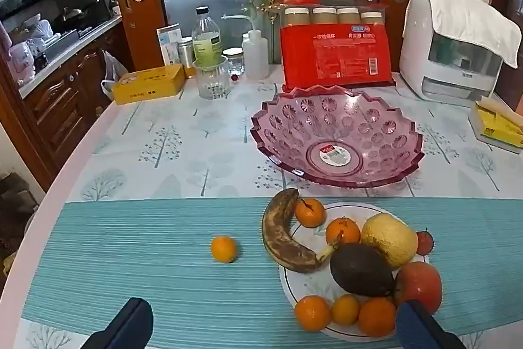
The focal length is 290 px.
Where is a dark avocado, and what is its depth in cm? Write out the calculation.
Pixel: (361, 270)
Edge pixels: (358, 294), (367, 245)
Size in pixels = sqrt((367 - 358)^2 + (294 - 245)^2) = 50 px
Actual size ≈ 5.6 cm
Depth = focal length * actual size / size in pixels = 290 * 5.6 / 50 = 32.5 cm
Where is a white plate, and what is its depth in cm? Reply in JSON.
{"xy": [318, 283], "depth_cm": 34.9}
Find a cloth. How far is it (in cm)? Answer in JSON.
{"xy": [461, 17], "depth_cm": 42.7}
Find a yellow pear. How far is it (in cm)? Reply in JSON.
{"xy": [384, 232], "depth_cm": 31.9}
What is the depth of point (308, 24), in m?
0.541
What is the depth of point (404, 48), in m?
0.621
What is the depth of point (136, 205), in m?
0.435
